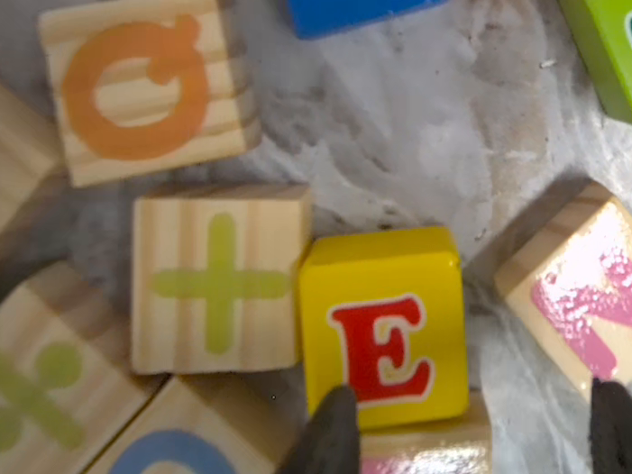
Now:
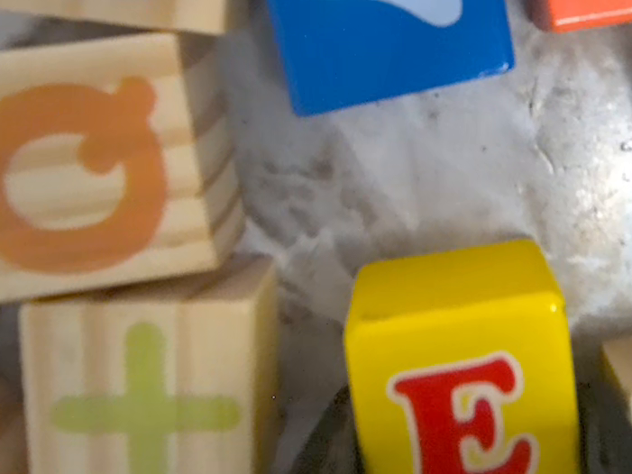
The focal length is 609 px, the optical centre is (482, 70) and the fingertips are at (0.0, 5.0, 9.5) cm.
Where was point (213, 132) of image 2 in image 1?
[239, 60]
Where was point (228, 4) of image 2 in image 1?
out of view
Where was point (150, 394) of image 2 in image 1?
[224, 268]
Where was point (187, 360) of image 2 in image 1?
[253, 243]
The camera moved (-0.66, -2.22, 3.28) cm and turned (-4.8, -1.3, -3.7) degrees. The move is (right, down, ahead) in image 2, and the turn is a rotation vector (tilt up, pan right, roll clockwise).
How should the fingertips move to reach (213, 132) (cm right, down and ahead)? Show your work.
Match in image 1: (239, 60)
Lens distortion: small
Without the rotation = (239, 60) rotated by (4.8, 1.3, 3.7) degrees = (256, -6)
Disparity in y = -6 − 132 = -138 px
Pixels from centre = -6 − 70 = -76 px
Depth = (focal length × move down − pixels from centre × move ahead) ÷ disparity = (609 × (-2.22) − (-76) × 3.28) ÷ (-138) = (-1351.98 − (-249.28)) ÷ (-138) = -1102.7 ÷ (-138) = 8.0 cm
Right of the camera = (x − centre x) × depth ÷ focal length = (213 − 482) × 8.0 ÷ 609 = -3.5 cm
Down from the camera = (y − centre y) × depth ÷ focal length = (132 − 70) × 8.0 ÷ 609 = 0.8 cm
From the fingertips = (right, down, depth) − fingertips = (-3.5, 0.8, 8.0) − (0.0, 5.0, 9.5) = (-3.5, -4.2, -1.5) cm
Would the fingertips close on that exact spot? no
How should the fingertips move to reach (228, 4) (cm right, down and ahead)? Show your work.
Match in image 1: out of view, so can't triangulate
Estimated depth ≈ 7.7 cm
Right of the camera = (x − centre x) × depth ÷ focal length = (228 − 482) × 7.7 ÷ 609 = -3.2 cm
Down from the camera = (y − centre y) × depth ÷ focal length = (4 − 70) × 7.7 ÷ 609 = -0.8 cm
From the fingertips = (right, down, depth) − fingertips = (-3.2, -0.8, 7.7) − (0.0, 5.0, 9.5) = (-3.2, -5.8, -1.8) cm
Would the fingertips close on that exact spot? no
